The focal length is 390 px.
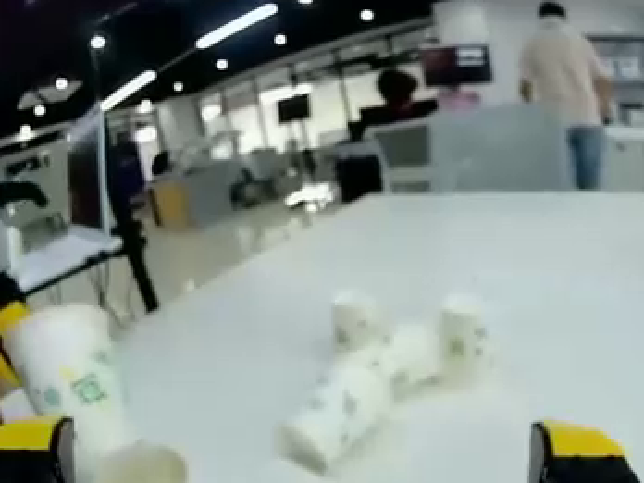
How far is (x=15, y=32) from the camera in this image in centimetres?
51.6

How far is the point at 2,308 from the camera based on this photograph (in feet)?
0.57

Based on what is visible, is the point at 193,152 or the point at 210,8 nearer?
the point at 210,8

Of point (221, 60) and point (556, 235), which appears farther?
point (221, 60)

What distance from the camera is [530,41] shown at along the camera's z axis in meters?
2.03

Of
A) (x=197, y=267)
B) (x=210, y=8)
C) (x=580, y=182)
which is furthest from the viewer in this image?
(x=210, y=8)

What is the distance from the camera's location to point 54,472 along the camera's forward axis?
0.207 feet

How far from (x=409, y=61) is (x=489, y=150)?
4577mm

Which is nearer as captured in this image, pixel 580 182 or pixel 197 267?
pixel 580 182

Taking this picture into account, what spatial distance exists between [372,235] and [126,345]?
566 millimetres

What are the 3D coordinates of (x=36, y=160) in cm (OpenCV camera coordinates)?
(-404.8, -120.6, 443.3)

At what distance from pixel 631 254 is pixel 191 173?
16.676 ft

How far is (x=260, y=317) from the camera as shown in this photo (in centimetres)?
59.1

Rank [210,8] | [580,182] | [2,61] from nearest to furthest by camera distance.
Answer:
1. [2,61]
2. [580,182]
3. [210,8]

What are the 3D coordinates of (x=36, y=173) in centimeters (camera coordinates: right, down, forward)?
(-402.5, -101.2, 443.2)

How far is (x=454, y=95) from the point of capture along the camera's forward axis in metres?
2.85

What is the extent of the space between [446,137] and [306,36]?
4862mm

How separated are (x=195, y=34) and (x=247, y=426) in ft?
16.93

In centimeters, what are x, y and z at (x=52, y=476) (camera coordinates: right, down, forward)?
(-5.9, 5.3, 6.0)

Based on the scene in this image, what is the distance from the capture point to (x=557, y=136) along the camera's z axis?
0.96 m

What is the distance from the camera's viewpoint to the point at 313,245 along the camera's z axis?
90.9cm

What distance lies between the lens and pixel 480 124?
3.642 feet

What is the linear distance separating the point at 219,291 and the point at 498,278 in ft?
1.64
